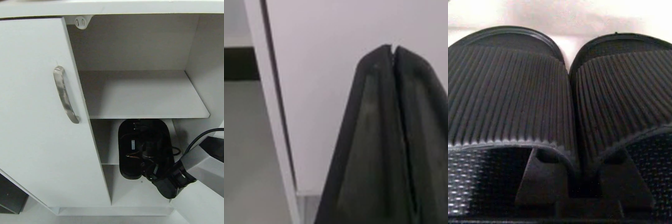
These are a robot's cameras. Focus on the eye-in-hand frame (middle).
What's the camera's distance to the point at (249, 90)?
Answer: 23.2 inches
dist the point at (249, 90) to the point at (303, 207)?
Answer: 7.5 inches
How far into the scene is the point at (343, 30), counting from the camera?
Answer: 10.3 inches
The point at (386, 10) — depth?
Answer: 9.9 inches
